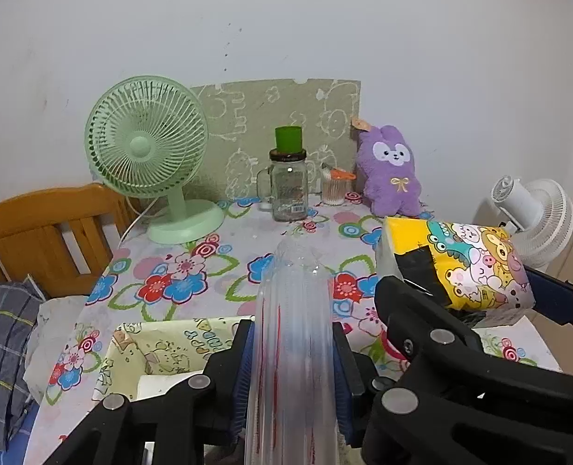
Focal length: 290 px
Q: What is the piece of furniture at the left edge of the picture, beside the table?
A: It is a wooden chair.
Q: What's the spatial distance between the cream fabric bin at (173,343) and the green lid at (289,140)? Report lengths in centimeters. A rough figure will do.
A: 41 centimetres
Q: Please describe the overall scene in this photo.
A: A table with a flowery cloth stands against a pale wall, holding fans, a jar, a soft toy and some containers. A black gripper reaches in from the bottom and right, with a clear ribbed plastic object in front of it. A wooden chair is at the left.
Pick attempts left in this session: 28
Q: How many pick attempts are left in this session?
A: There are 28 pick attempts left.
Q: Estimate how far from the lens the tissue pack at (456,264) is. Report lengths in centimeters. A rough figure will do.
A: 11 centimetres
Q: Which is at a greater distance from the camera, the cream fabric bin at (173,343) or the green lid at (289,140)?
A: The green lid
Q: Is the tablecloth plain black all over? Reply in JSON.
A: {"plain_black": false, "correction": "The tablecloth is light with a colorful flower pattern."}
